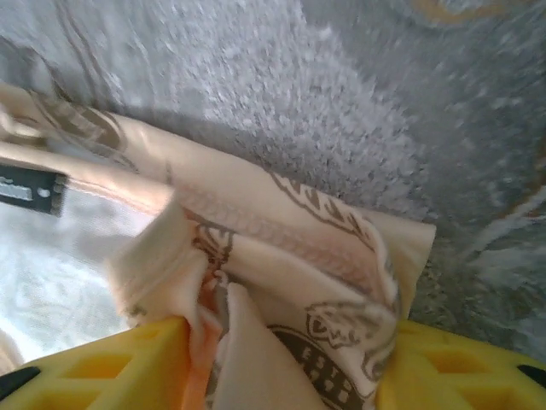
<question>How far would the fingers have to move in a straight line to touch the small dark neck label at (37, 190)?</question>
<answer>99 mm.</answer>
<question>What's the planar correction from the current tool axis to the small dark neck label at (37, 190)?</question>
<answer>86 mm to the left, then 26 mm up.</answer>
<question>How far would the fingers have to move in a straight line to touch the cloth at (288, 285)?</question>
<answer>23 mm.</answer>
